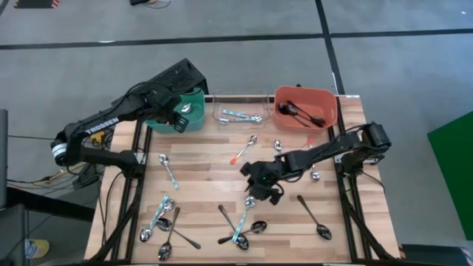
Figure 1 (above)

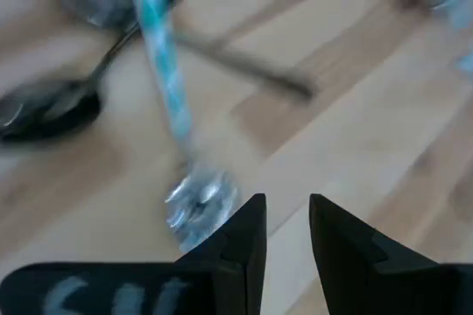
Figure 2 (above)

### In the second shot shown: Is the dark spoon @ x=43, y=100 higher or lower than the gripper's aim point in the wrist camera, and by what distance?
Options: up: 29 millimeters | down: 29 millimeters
up: 29 millimeters

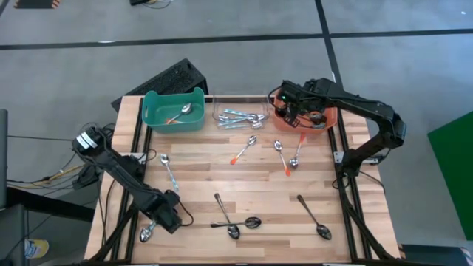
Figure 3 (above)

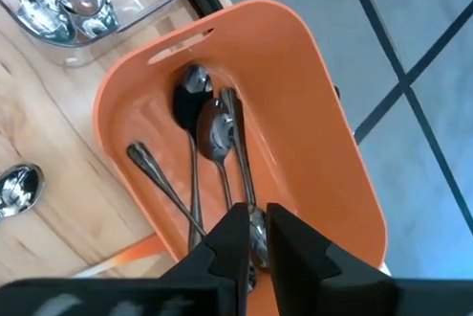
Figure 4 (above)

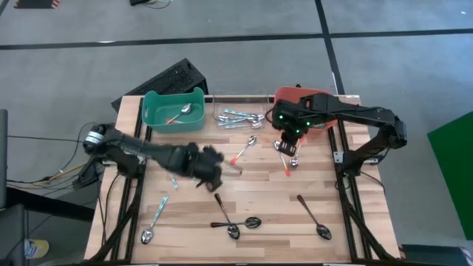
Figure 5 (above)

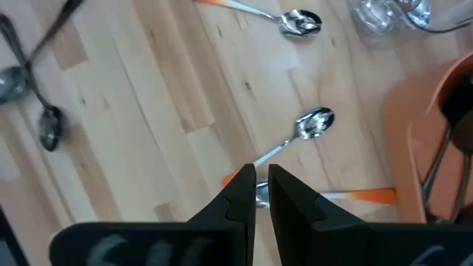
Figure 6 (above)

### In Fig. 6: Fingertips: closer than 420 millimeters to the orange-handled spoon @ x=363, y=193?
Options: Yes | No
Yes

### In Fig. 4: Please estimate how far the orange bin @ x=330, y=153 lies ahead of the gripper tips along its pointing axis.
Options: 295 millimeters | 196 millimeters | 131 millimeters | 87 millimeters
196 millimeters

